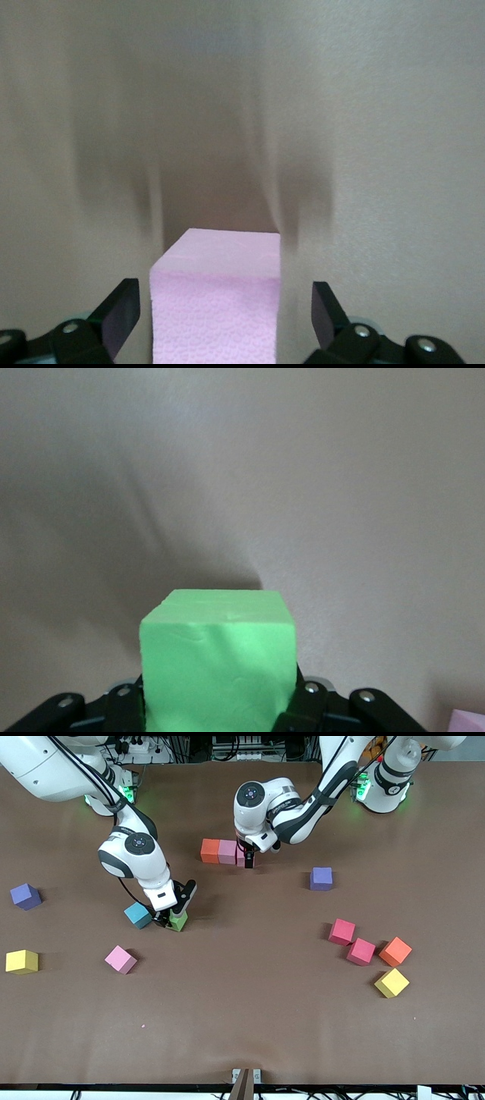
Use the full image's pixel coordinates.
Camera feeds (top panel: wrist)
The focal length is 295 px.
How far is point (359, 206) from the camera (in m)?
0.172
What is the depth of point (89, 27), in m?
0.176
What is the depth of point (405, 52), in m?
0.156
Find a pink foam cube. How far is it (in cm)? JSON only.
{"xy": [215, 296], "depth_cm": 12.4}
